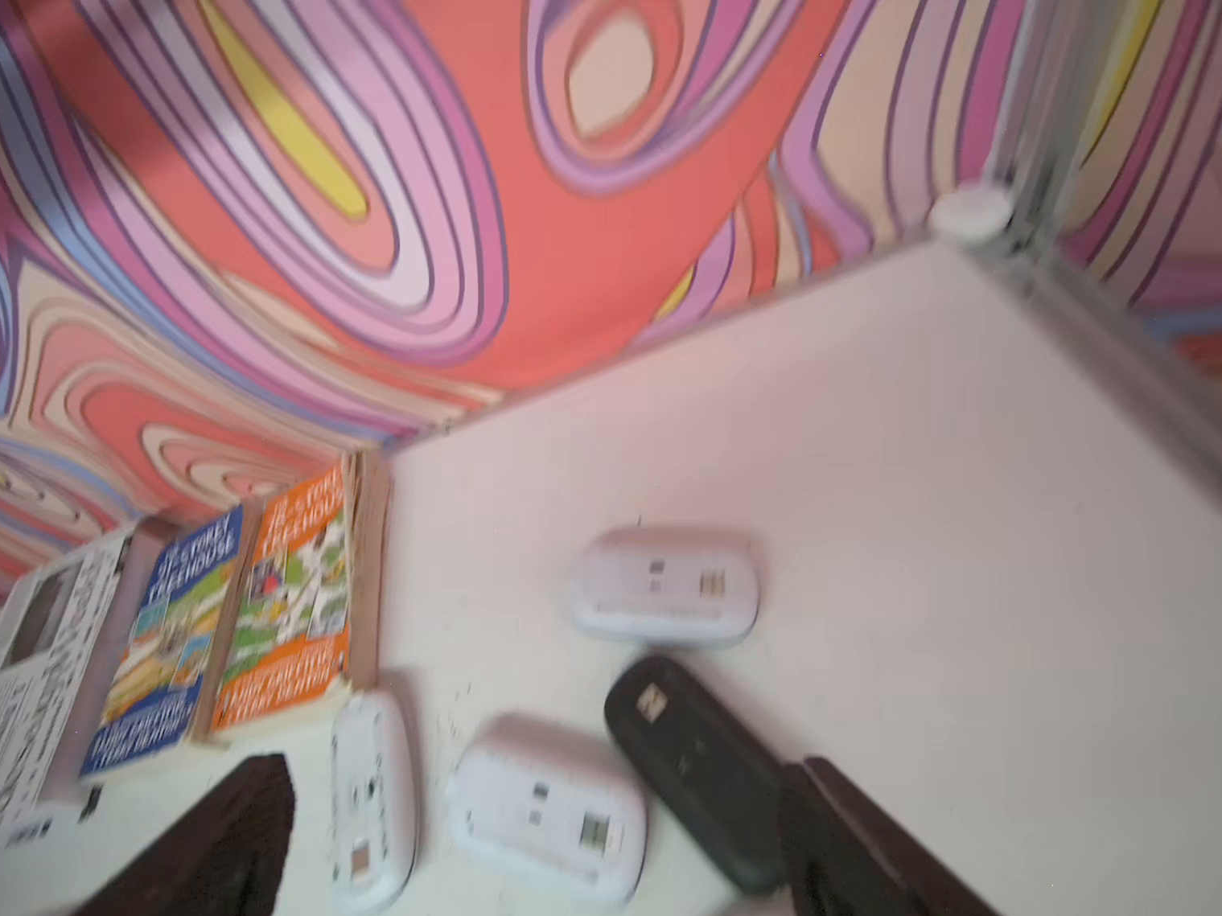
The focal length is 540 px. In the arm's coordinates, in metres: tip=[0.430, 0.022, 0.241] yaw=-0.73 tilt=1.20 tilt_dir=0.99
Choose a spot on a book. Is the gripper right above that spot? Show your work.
Book: at (305, 634)
Where the gripper would land: (711, 910)
Gap right in the picture ≈ -0.260 m
Gap up in the picture ≈ 0.156 m
Picture right, in the arm's axes = (cos(yaw), sin(yaw)) = (cos(-0.73), sin(-0.73)) = (0.745, -0.667)
Picture up, in the arm's axes = (-sin(yaw), cos(yaw)) = (0.667, 0.745)
Move = gap right · picture right + gap up · picture up = -0.260 · (0.745, -0.667) + 0.156 · (0.667, 0.745) = (-0.090, 0.290) m
New position = tip + move = (0.430, 0.022) + (-0.090, 0.290) = (0.340, 0.312) m
Distance to move = √((-0.090)² + 0.290²) = 0.304 m
Lined up (within 0.02 m)? 0.304 ≥ 0.02, so no
